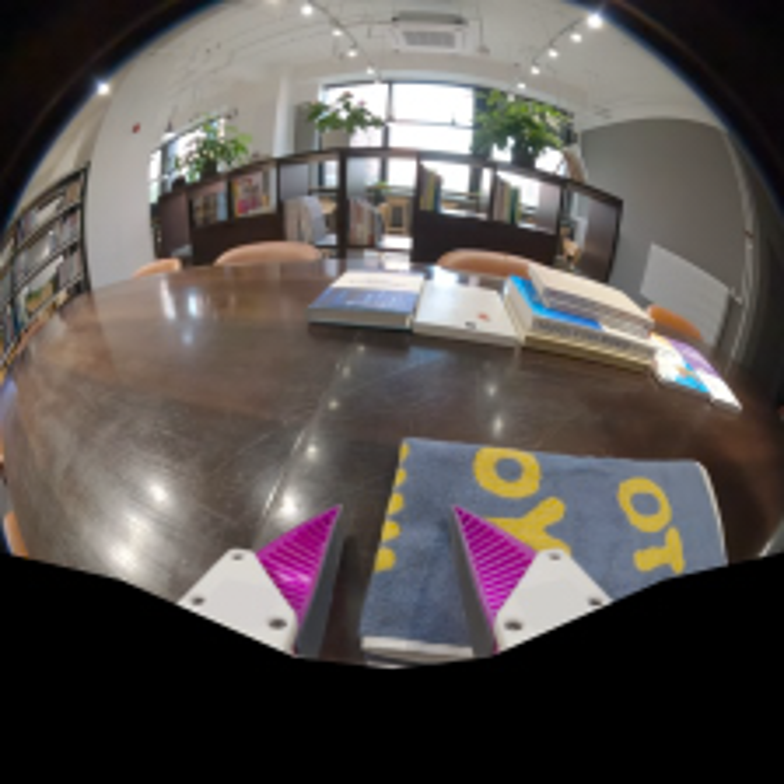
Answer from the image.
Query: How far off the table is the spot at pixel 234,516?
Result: It's 0 centimeters up.
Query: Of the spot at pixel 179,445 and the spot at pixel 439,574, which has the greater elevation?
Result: The spot at pixel 439,574 is higher.
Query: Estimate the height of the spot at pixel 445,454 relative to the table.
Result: It's 2 centimeters up.
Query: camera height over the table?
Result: The camera is at 19 centimeters.
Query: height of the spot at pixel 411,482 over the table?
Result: It's 2 centimeters up.
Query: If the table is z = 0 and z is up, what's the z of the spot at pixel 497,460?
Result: Its height is 2 centimeters.
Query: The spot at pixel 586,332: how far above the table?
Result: Its height is 4 centimeters.
